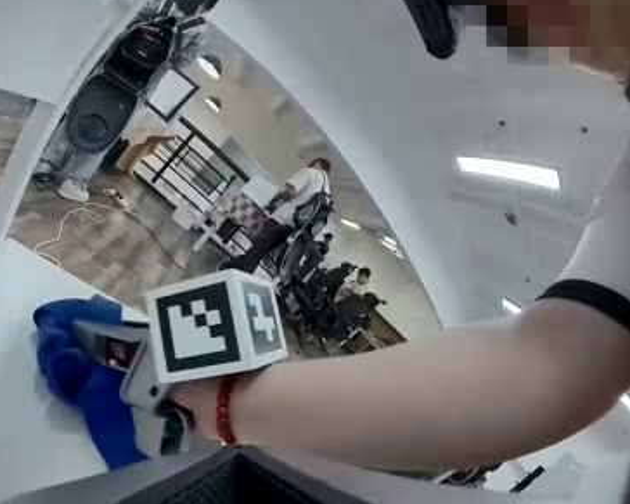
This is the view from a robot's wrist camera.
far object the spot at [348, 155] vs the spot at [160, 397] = spot at [348, 155]
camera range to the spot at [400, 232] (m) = 4.5
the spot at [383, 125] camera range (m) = 3.9
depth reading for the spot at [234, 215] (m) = 2.4
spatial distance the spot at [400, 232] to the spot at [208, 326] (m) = 4.6
